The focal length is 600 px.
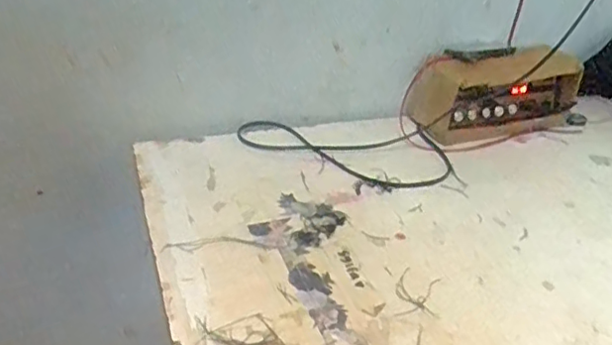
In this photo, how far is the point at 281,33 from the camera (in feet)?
1.943

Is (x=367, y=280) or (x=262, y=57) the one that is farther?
(x=262, y=57)

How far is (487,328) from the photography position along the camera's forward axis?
438mm

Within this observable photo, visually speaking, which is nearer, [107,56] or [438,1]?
[107,56]

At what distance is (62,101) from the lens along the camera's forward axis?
1.849 ft

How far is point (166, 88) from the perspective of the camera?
591 mm

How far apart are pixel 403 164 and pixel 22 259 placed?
1.406ft

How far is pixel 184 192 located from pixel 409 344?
9.89 inches

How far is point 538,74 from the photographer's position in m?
0.690

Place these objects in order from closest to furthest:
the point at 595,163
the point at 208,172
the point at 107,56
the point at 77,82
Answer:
the point at 107,56 < the point at 77,82 < the point at 208,172 < the point at 595,163

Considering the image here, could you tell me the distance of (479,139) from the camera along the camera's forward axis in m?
0.675

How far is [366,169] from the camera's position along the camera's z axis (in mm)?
609

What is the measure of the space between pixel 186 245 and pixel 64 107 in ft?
0.655

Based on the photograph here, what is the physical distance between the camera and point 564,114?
0.712 metres

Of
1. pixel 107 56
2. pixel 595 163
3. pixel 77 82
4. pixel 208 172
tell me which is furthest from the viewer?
pixel 595 163

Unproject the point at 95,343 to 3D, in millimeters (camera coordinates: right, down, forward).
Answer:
(-273, 222, 779)

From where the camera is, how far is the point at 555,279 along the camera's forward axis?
0.490 metres

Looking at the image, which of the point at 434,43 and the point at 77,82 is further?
the point at 434,43

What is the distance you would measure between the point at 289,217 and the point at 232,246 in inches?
2.40

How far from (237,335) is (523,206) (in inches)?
12.10

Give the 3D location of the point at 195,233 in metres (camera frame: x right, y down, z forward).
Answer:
(-0.095, 0.053, 0.517)

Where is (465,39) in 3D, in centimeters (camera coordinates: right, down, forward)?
(18.5, -15.4, 69.5)

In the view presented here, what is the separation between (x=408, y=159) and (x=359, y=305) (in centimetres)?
21.3
